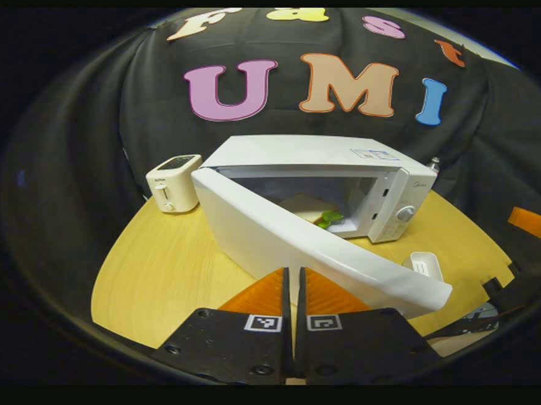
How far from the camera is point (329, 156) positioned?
0.309m

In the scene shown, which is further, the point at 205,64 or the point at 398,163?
the point at 205,64

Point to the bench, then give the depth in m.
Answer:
(171, 264), 0.393 m

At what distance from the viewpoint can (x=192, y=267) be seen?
38.9 centimetres

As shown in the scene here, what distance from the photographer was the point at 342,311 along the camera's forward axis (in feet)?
0.263

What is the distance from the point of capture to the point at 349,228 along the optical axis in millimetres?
401

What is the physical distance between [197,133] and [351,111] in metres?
0.558

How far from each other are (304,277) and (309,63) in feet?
2.281

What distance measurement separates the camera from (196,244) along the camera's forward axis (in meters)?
0.456

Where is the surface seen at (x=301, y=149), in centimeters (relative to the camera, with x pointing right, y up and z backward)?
(5.5, 10.9, -33.9)

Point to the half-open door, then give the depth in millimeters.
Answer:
[301, 246], 156 millimeters

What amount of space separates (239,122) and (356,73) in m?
0.457

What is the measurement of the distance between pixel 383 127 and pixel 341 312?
28.46 inches

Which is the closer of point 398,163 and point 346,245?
point 346,245

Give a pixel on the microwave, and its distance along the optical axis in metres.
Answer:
(326,159), 0.298 metres

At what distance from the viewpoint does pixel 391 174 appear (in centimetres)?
30.1

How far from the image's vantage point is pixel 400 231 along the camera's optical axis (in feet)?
1.211

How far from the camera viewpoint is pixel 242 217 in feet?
0.670

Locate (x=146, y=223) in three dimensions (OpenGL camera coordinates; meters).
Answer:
(-0.389, -0.075, -0.523)

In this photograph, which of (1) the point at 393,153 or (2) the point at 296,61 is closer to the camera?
(1) the point at 393,153
